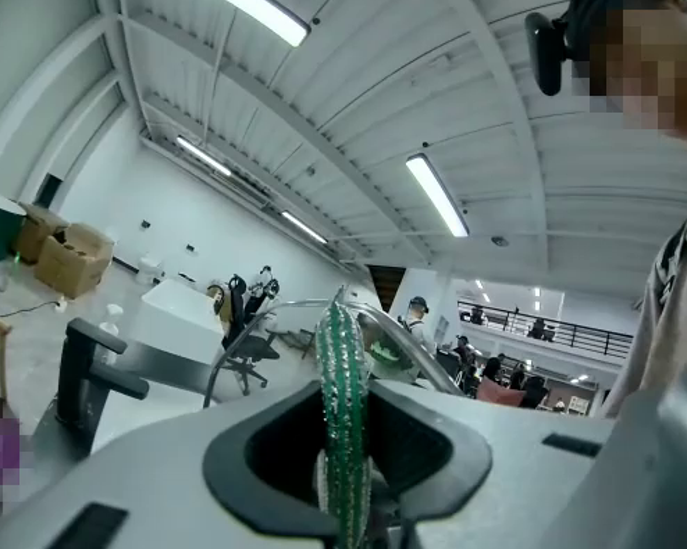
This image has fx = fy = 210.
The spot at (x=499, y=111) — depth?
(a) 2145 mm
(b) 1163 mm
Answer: (b) 1163 mm
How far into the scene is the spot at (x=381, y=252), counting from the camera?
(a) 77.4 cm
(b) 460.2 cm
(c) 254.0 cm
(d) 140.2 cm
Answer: (b) 460.2 cm
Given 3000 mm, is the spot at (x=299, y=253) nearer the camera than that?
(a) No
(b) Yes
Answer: (a) No
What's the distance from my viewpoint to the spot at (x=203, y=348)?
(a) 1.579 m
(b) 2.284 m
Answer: (a) 1.579 m
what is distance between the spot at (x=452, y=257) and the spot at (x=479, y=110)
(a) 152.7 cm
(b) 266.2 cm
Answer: (b) 266.2 cm
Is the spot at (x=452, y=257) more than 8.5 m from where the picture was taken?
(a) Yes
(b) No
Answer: (b) No
